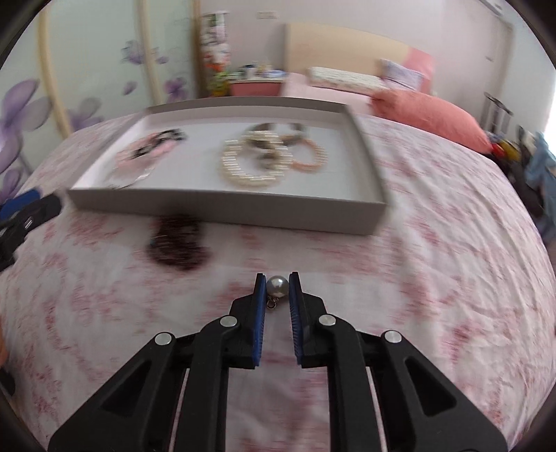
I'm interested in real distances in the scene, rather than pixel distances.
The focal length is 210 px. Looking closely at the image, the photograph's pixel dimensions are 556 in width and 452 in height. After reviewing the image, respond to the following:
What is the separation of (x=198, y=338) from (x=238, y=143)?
8.02 inches

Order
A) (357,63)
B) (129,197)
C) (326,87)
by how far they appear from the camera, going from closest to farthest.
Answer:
(129,197)
(326,87)
(357,63)

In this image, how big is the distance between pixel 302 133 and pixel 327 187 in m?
0.095

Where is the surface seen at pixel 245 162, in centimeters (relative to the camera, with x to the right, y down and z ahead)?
(-3.2, -6.3, 20.7)

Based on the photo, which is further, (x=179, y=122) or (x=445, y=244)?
(x=179, y=122)

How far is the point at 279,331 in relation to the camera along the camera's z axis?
0.110 meters

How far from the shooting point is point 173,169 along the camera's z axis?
20.4 centimetres

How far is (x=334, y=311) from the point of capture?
4.63 inches

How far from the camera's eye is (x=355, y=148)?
214 millimetres

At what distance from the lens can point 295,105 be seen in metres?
0.265

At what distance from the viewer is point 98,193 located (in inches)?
5.50

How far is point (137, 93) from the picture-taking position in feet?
3.225

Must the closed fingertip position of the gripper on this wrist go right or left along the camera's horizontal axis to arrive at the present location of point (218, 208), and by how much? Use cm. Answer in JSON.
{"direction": "left", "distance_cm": 4.1}

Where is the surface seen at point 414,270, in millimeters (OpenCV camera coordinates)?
(101, 33, 133)

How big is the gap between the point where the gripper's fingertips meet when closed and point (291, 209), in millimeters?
48

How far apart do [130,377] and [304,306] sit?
71mm

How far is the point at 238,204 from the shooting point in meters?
0.138

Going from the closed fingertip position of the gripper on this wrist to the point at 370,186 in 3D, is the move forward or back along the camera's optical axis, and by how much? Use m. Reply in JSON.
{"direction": "forward", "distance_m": 0.038}

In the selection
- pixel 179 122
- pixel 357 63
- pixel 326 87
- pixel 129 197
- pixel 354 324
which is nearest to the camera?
pixel 354 324

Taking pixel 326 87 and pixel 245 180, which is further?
pixel 326 87

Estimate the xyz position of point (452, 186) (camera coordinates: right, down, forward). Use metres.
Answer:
(0.223, -0.050, 0.203)

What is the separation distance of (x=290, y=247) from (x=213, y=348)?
3.79 inches

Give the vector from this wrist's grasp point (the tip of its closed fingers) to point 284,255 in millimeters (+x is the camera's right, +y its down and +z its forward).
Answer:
(4, -16, 13)

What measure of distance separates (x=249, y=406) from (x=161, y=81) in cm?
181.4

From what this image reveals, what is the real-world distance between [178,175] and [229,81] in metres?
1.837

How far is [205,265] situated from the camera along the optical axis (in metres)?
0.136
